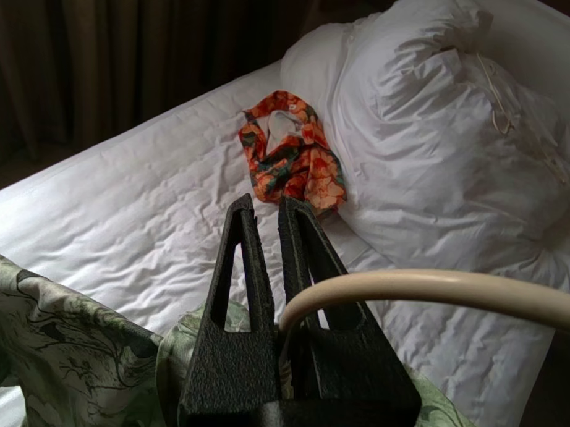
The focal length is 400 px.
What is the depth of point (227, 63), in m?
2.12
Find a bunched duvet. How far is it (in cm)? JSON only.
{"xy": [446, 149], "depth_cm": 90.9}
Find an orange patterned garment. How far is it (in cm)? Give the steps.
Location: (292, 152)
Edge pixels: (248, 165), (327, 144)
Span in pixels = √((327 - 248)² + (165 - 144)²) = 82 px
Real span ≈ 22.5 cm
Distance from the camera = focal length · real span / span in pixels = 400 · 22.5 / 82 = 109.8 cm
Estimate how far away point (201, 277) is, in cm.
89.7
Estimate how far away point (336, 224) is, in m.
1.08
